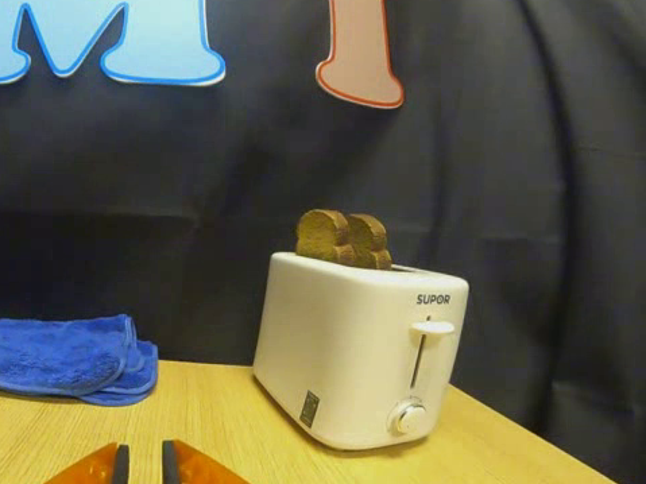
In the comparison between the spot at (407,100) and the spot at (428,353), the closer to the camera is the spot at (428,353).
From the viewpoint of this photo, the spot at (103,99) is 16.7 in away.
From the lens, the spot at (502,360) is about 23.2 in away.
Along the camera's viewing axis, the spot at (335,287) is 13.5 in out.
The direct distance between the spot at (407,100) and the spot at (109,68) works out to 16.5 in.
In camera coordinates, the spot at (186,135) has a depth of 18.4 in.
